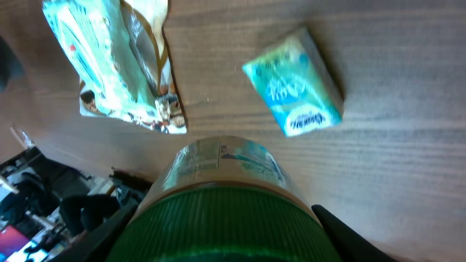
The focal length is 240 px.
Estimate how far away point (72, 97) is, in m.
0.416
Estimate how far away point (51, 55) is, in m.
0.364
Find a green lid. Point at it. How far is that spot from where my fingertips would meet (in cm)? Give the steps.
Where the fingertips would meet: pixel (230, 216), depth ≈ 9.5 cm
Green lid: pixel (215, 223), depth ≈ 5.8 cm
Ahead = object depth - fingertip depth = 5.8 - 9.5 = -3.7 cm
Right of the fingertips ≈ -0.4 cm
Down from the fingertips ≈ -1.2 cm
Total distance = √(ahead² + right² + down²) = √((-3.7)² + (-0.4)² + (-1.2)²) = 3.9 cm
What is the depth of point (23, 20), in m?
0.340
